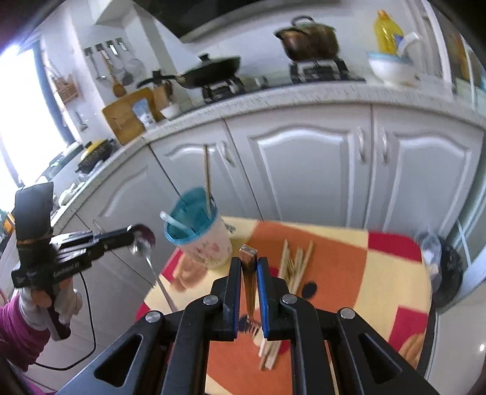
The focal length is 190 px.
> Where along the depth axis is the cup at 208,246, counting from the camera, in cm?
35.0 cm
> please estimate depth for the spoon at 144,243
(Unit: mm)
225 mm
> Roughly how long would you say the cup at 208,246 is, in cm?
16.4 cm
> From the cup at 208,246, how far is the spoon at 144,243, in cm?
14.3 cm
